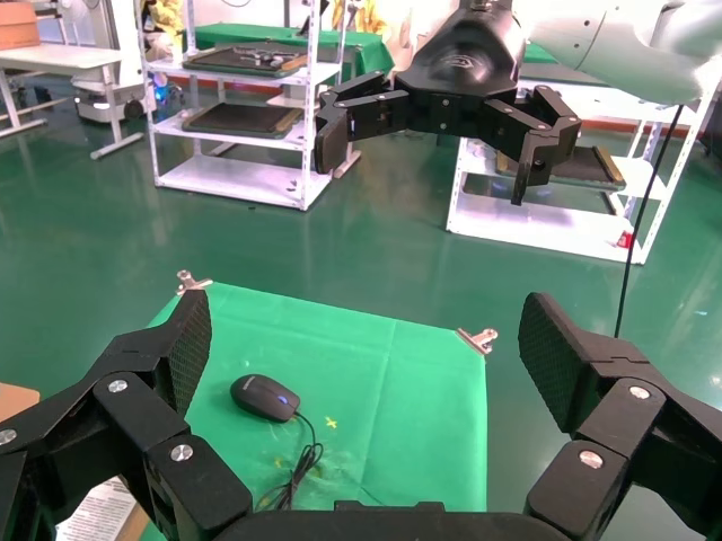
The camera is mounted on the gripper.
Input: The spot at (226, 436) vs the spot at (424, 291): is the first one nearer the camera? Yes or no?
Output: yes
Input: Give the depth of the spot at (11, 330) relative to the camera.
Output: approximately 1.74 m
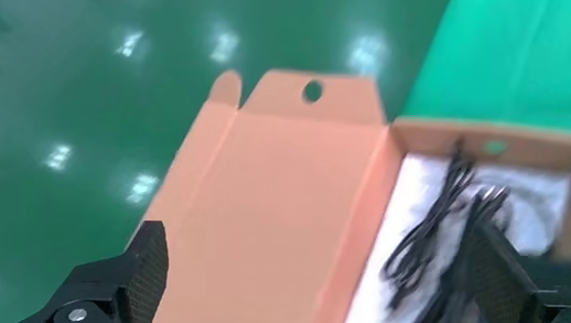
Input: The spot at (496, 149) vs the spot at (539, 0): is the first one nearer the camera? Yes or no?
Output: yes
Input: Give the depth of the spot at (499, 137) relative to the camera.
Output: approximately 0.39 m
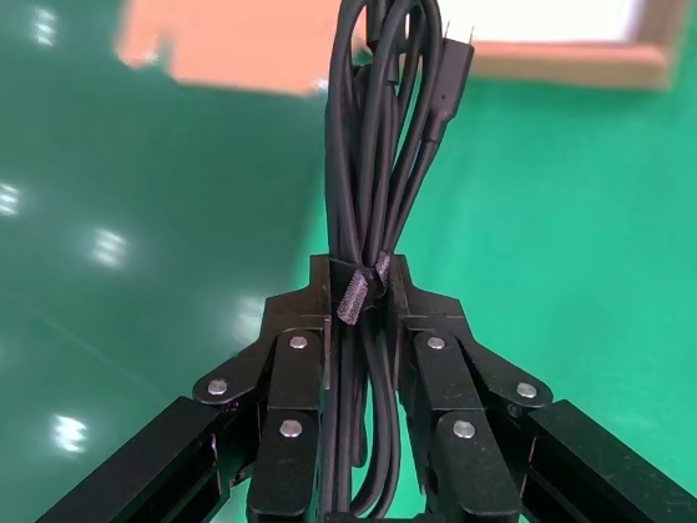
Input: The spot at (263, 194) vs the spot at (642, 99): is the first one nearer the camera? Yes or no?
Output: no
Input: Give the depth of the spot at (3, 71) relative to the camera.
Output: approximately 0.58 m
